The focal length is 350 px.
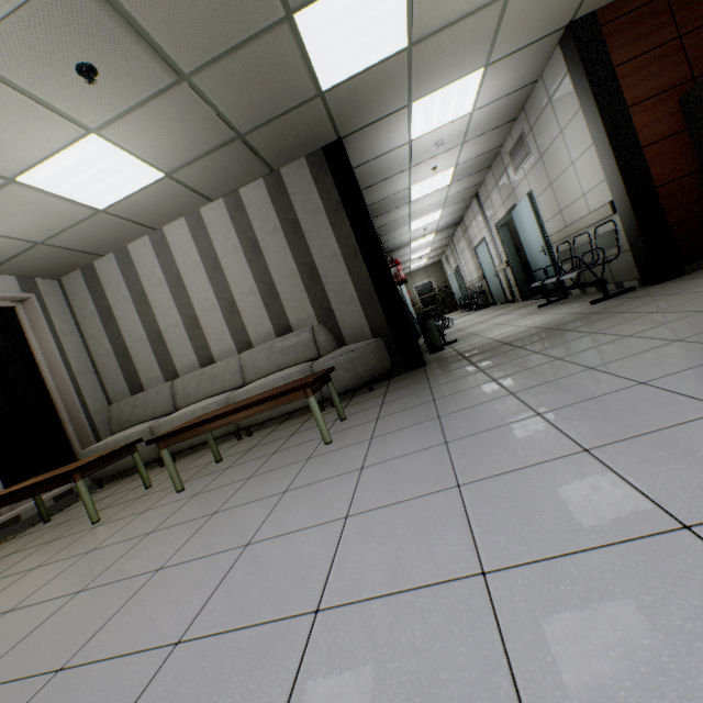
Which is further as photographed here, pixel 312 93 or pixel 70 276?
pixel 70 276

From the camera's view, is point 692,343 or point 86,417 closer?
point 692,343

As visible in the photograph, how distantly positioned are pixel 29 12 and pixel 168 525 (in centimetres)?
332

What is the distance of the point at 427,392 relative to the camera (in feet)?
10.7

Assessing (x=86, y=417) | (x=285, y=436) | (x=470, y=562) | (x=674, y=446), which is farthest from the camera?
(x=86, y=417)

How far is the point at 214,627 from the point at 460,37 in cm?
522

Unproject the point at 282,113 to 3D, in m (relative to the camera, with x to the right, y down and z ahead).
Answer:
(-0.76, -2.62, 3.88)

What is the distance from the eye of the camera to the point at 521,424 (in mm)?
1798

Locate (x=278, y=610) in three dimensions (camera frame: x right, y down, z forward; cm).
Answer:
(-23, 82, 111)

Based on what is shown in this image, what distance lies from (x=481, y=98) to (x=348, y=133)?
2097 mm

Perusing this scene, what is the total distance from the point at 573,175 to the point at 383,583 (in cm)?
619

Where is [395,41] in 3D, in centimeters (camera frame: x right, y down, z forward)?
(44, -305, 346)

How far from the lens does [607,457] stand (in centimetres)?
125

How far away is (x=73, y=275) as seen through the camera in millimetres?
5645

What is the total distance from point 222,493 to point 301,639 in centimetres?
180

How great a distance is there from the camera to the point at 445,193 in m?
8.91

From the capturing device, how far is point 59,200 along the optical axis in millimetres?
3883

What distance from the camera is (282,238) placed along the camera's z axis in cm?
503

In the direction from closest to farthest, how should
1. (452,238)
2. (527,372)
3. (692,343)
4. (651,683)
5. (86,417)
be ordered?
(651,683) → (692,343) → (527,372) → (86,417) → (452,238)

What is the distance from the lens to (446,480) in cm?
152

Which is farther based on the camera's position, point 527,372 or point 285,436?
point 285,436

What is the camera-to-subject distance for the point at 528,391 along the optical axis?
2.24 meters

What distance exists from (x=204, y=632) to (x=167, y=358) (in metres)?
5.06
